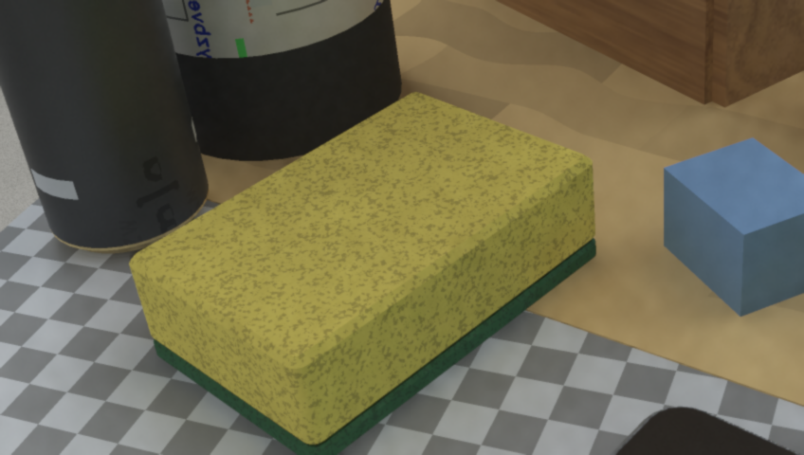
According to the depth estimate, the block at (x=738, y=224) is 32 cm from the camera.
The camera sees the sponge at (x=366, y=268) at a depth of 31 cm.
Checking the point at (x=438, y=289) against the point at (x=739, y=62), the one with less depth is the point at (x=438, y=289).
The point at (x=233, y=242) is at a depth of 33 cm.
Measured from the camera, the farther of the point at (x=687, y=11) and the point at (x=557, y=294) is the point at (x=687, y=11).
